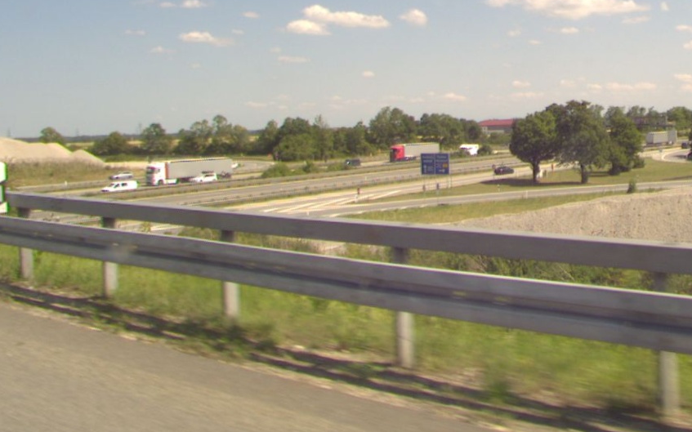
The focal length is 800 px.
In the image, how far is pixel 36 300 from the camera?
9163 mm

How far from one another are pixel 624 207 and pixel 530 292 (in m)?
9.01

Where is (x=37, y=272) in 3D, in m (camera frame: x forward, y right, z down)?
(10.44, -3.45, 0.58)

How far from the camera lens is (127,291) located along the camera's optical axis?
29.3 ft

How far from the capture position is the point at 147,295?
8.77 m

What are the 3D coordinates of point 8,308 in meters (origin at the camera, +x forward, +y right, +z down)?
(8.74, -3.12, 0.81)

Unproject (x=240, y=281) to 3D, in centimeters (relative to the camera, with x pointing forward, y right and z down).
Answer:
(669, -77, 48)

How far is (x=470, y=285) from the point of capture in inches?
1432

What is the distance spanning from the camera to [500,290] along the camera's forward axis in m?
35.6

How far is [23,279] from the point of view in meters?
10.4

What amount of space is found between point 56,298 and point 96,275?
0.76m

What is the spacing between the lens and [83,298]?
9100 millimetres

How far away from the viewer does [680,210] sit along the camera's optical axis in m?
37.6

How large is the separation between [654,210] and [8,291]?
34.7 meters

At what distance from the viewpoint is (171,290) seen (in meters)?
8.79
